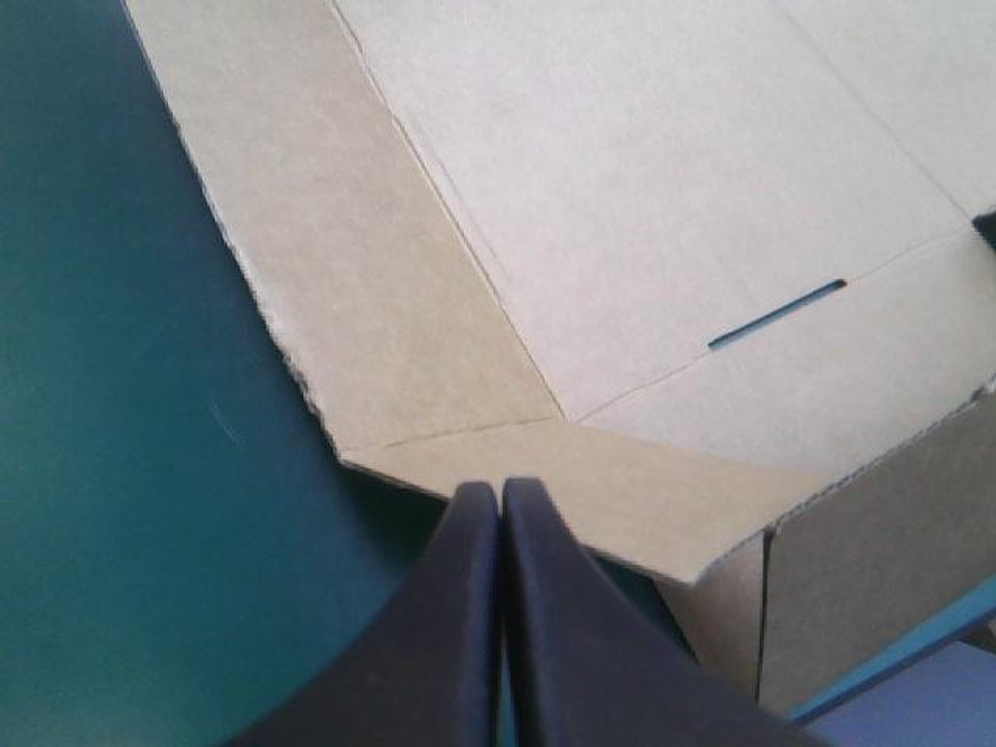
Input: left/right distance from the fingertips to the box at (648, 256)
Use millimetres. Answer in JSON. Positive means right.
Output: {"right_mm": 58}
